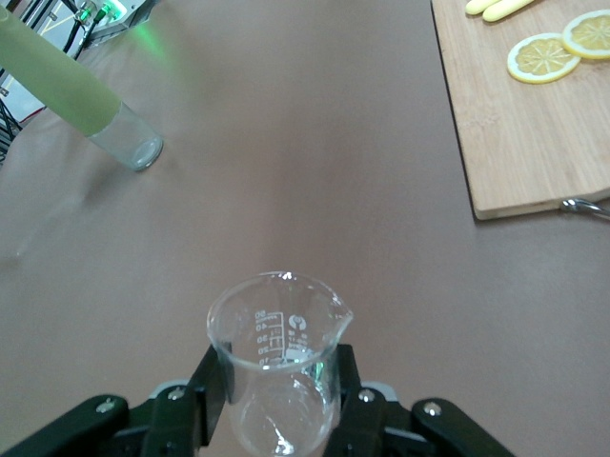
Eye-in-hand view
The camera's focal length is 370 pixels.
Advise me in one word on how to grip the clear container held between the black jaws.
Gently
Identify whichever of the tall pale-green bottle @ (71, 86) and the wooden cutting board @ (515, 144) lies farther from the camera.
tall pale-green bottle
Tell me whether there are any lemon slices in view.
Yes, there are.
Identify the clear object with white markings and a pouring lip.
It is a glass beaker.
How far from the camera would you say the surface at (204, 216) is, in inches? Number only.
18
